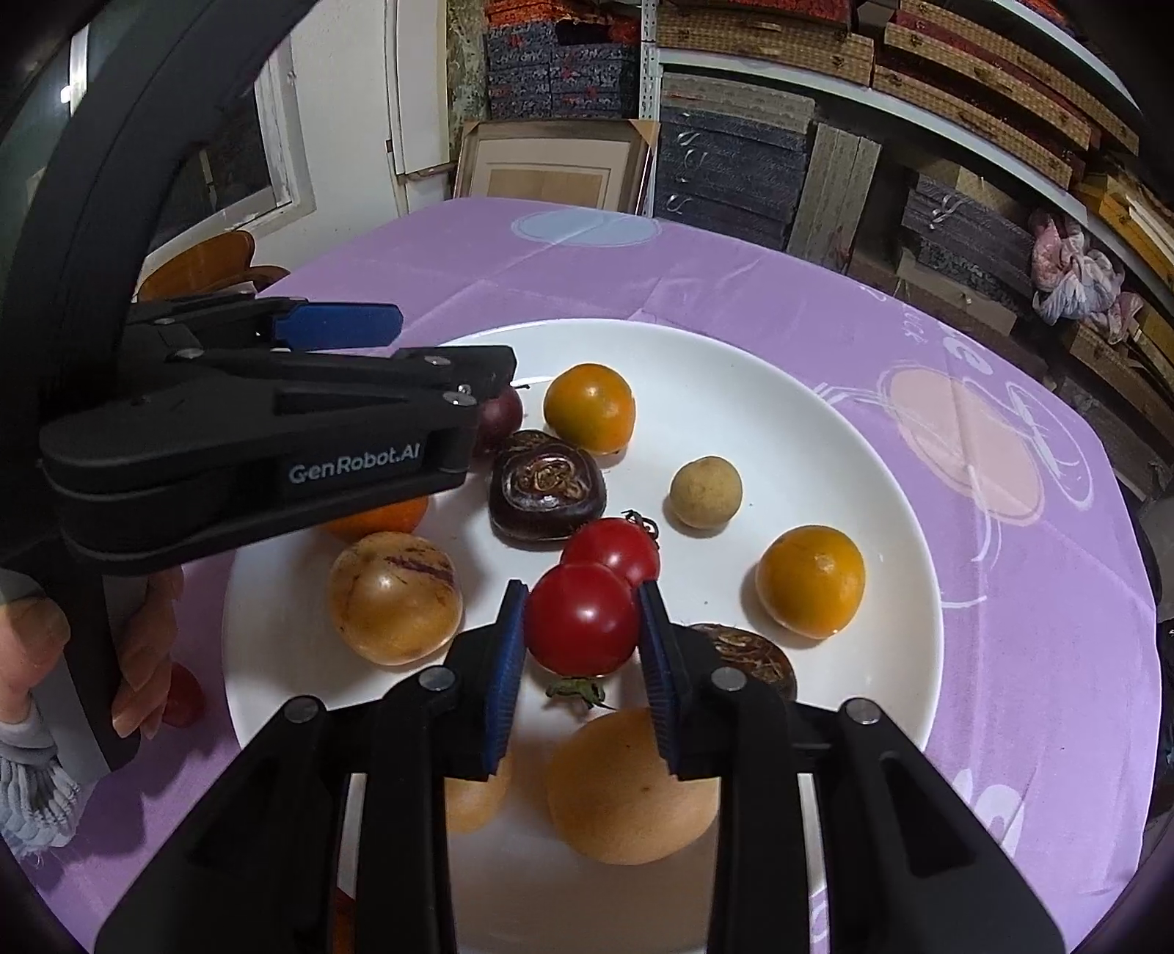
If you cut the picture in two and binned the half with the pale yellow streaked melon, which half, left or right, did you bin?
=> Left
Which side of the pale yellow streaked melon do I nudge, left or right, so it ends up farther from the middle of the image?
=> Right
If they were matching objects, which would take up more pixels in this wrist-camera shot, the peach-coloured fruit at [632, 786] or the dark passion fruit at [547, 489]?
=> The peach-coloured fruit
